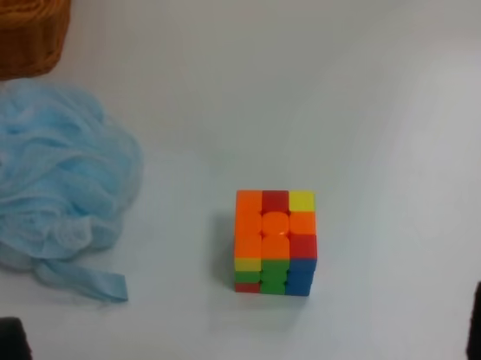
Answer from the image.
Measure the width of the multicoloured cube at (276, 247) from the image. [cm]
4.9 centimeters
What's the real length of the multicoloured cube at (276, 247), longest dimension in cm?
7.0 centimeters
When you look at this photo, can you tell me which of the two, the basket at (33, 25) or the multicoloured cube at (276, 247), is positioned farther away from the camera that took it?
the basket
